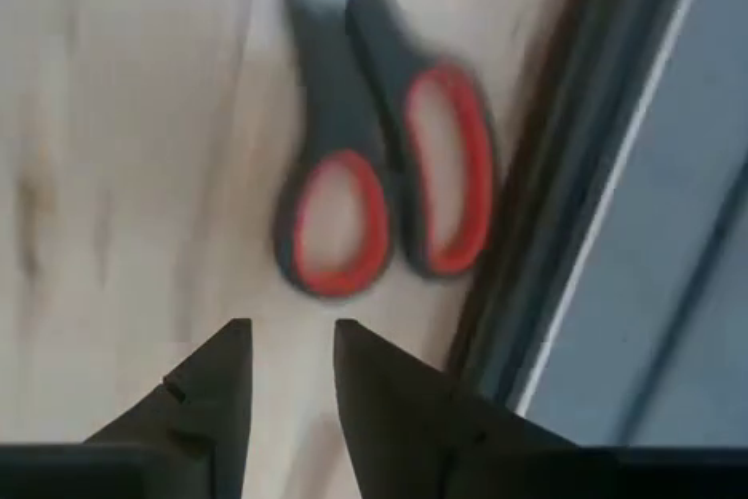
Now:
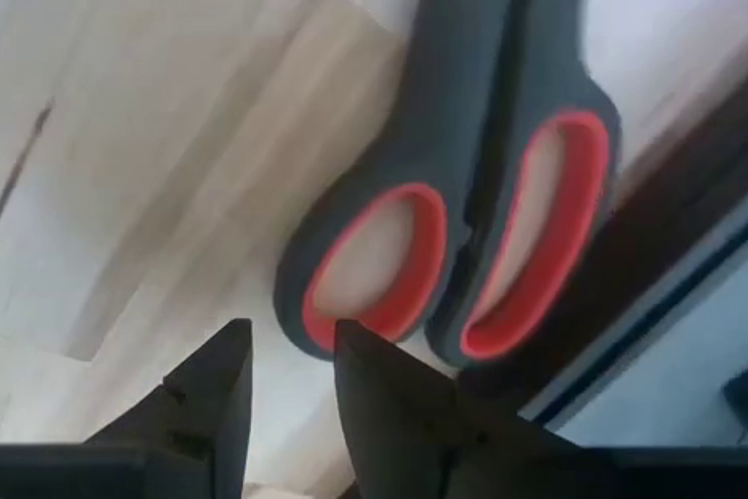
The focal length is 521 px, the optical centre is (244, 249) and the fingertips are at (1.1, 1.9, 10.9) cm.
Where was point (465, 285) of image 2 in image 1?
[415, 215]
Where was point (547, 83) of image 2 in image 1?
[397, 59]
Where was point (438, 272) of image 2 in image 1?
[386, 212]
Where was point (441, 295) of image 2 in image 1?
[400, 226]
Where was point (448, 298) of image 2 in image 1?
[407, 226]
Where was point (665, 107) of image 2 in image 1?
[515, 45]
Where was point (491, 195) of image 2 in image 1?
[399, 144]
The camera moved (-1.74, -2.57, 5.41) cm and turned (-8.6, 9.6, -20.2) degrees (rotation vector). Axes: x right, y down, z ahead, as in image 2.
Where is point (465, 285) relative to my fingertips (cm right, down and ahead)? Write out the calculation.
Match in image 1: (415, 215)
Lens distortion: small
Corrected for the turn = (415, 215) rotated by (8.6, -9.6, 20.2) degrees = (340, 185)
Shift in x = 340 - 465 = -125 px
Pixels from centre = 340 - 244 = 96 px
Depth = (focal length * move right - pixels from centre * move ahead) / shift = (521 * (-1.74) - 96 * 5.41) / (-125) = (-906.54 - 519.36) / (-125) = -1425.9 / (-125) = 11.4 cm
Right of the camera = (x - centre x) * depth / focal length = (465 - 244) * 11.4 / 521 = 4.8 cm
Down from the camera = (y - centre y) * depth / focal length = (285 - 249) * 11.4 / 521 = 0.8 cm
Offset = (right, down, depth) - fingertips = (4.8, 0.8, 11.4) - (1.1, 1.9, 10.9) = (3.7, -1.1, 0.5) cm
Between the fingers? maybe
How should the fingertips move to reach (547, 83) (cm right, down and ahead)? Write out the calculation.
Match in image 1: (397, 59)
Lens distortion: small
Corrected for the turn = (397, 59) rotated by (8.6, -9.6, 20.2) degrees = (383, 29)
Shift in x = 383 - 547 = -164 px
Pixels from centre = 383 - 244 = 139 px
Depth = (focal length * move right - pixels from centre * move ahead) / shift = (521 * (-1.74) - 139 * 5.41) / (-164) = (-906.54 - 751.99) / (-164) = -1658.53 / (-164) = 10.1 cm
Right of the camera = (x - centre x) * depth / focal length = (547 - 244) * 10.1 / 521 = 5.9 cm
Down from the camera = (y - centre y) * depth / focal length = (83 - 249) * 10.1 / 521 = -3.2 cm
Offset = (right, down, depth) - fingertips = (5.9, -3.2, 10.1) - (1.1, 1.9, 10.9) = (4.8, -5.1, -0.8) cm
Between the fingers? no
